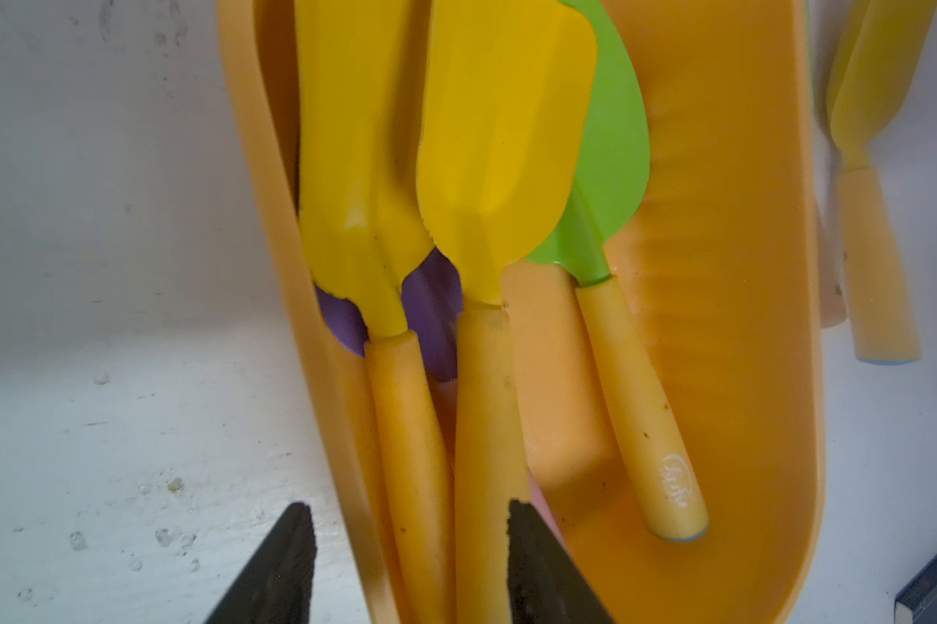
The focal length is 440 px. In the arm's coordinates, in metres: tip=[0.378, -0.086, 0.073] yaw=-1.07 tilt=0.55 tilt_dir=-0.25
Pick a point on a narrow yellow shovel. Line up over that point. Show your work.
Narrow yellow shovel: at (357, 95)
Spot straight below the gripper: (371, 452)
Gap right in the image ≈ -0.004 m
Gap up in the image ≈ 0.095 m
Image right, in the arm's axes = (cos(yaw), sin(yaw)) = (cos(-1.07), sin(-1.07)) = (0.480, -0.877)
Image up, in the arm's axes = (-sin(yaw), cos(yaw)) = (0.877, 0.480)
Move = gap right × image right + gap up × image up = -0.004 × (0.480, -0.877) + 0.095 × (0.877, 0.480) = (0.081, 0.049) m
New position = tip + move = (0.378, -0.086) + (0.081, 0.049) = (0.459, -0.037) m
Distance to move = √(0.081² + 0.049²) = 0.095 m
Already lined up (within 0.02 m)? 0.095 ≥ 0.02, so no
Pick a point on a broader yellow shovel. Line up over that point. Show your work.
Broader yellow shovel: at (508, 95)
Spot straight below the gripper: (371, 452)
Gap right in the image ≈ 0.044 m
Gap up in the image ≈ 0.100 m
Image right, in the arm's axes = (cos(yaw), sin(yaw)) = (cos(-1.07), sin(-1.07)) = (0.480, -0.877)
Image up, in the arm's axes = (-sin(yaw), cos(yaw)) = (0.877, 0.480)
Move = gap right × image right + gap up × image up = 0.044 × (0.480, -0.877) + 0.100 × (0.877, 0.480) = (0.109, 0.009) m
New position = tip + move = (0.378, -0.086) + (0.109, 0.009) = (0.487, -0.077) m
Distance to move = √(0.109² + 0.009²) = 0.109 m
Already lined up (within 0.02 m)? 0.109 ≥ 0.02, so no
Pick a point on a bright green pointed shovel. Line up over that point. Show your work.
Bright green pointed shovel: at (615, 152)
Spot straight below the gripper: (371, 452)
Gap right in the image ≈ 0.100 m
Gap up in the image ≈ 0.090 m
Image right, in the arm's axes = (cos(yaw), sin(yaw)) = (cos(-1.07), sin(-1.07)) = (0.480, -0.877)
Image up, in the arm's axes = (-sin(yaw), cos(yaw)) = (0.877, 0.480)
Move = gap right × image right + gap up × image up = 0.100 × (0.480, -0.877) + 0.090 × (0.877, 0.480) = (0.127, -0.045) m
New position = tip + move = (0.378, -0.086) + (0.127, -0.045) = (0.505, -0.131) m
Distance to move = √(0.127² + (-0.045)²) = 0.135 m
Already lined up (within 0.02 m)? 0.135 ≥ 0.02, so no
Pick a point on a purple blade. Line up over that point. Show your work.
Purple blade: at (433, 312)
Spot straight below the gripper: (371, 452)
Gap right in the image ≈ 0.022 m
Gap up in the image ≈ 0.037 m
Image right, in the arm's axes = (cos(yaw), sin(yaw)) = (cos(-1.07), sin(-1.07)) = (0.480, -0.877)
Image up, in the arm's axes = (-sin(yaw), cos(yaw)) = (0.877, 0.480)
Move = gap right × image right + gap up × image up = 0.022 × (0.480, -0.877) + 0.037 × (0.877, 0.480) = (0.043, -0.002) m
New position = tip + move = (0.378, -0.086) + (0.043, -0.002) = (0.421, -0.088) m
Distance to move = √(0.043² + (-0.002)²) = 0.043 m
Already lined up (within 0.02 m)? 0.043 ≥ 0.02, so no
